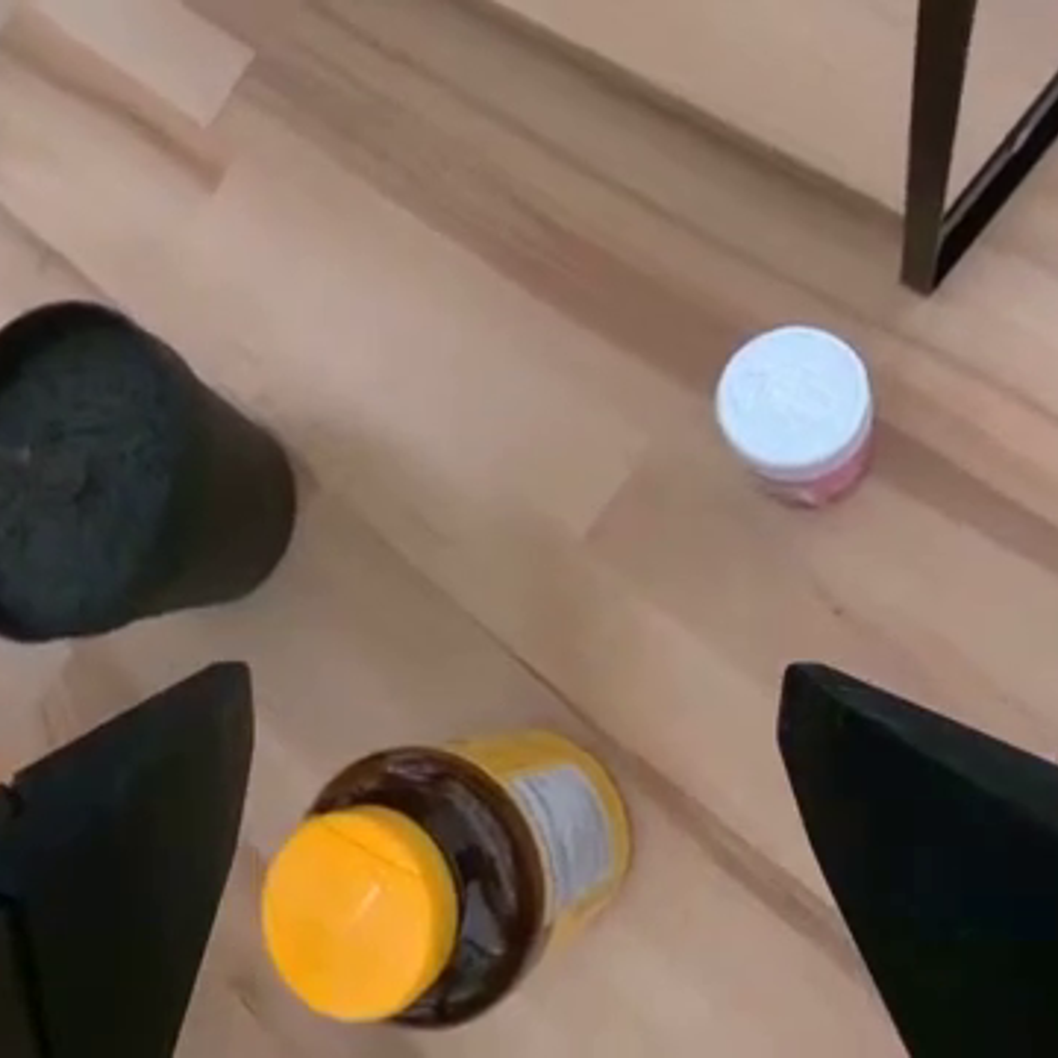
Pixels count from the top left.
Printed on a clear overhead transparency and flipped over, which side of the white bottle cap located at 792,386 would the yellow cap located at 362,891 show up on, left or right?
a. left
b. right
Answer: b. right
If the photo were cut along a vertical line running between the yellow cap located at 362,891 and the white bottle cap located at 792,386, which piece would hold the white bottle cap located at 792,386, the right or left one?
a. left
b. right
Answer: b. right
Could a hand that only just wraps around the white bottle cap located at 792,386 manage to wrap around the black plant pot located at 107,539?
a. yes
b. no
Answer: b. no
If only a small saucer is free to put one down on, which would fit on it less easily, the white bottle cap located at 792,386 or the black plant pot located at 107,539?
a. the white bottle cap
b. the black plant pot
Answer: b. the black plant pot
